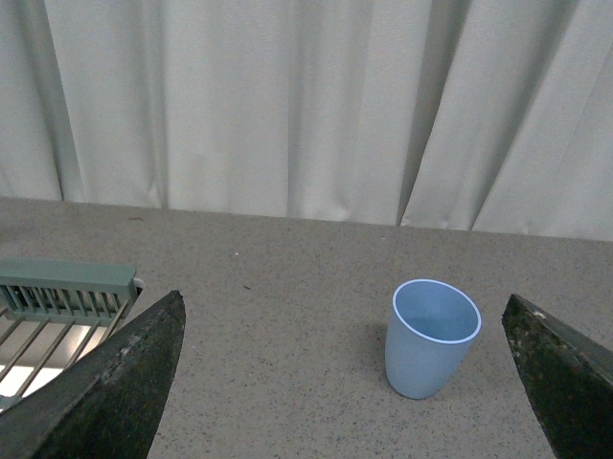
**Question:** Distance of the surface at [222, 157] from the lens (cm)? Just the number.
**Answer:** 60.6

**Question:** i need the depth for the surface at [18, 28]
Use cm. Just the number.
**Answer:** 52.5

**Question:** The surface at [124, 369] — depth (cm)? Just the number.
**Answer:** 7.1

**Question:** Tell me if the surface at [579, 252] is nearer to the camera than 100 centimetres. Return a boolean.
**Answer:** true

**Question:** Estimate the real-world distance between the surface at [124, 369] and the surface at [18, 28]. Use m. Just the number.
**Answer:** 0.659

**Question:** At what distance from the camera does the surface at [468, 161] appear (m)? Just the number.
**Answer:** 0.599

